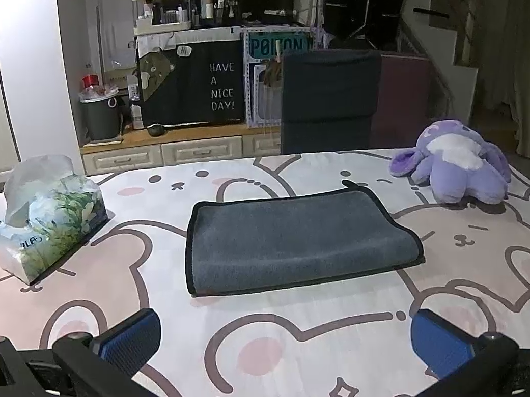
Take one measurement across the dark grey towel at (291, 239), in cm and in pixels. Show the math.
True size ≈ 29.6 cm
Endpoints: (186, 252), (399, 226)
Apparent size = sqrt((399 - 186)^2 + (252 - 226)^2) = 215 px
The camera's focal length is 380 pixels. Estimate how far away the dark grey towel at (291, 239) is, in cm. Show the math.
Depth = focal length * true size / apparent size = 380 * 29.6 / 215 = 52.3 cm
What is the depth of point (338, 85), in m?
1.28
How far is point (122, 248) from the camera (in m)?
0.49
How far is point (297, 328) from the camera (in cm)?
39.5
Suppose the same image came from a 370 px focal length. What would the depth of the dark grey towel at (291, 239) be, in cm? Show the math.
Depth = focal length * true size / apparent size = 370 * 29.6 / 215 = 50.9 cm
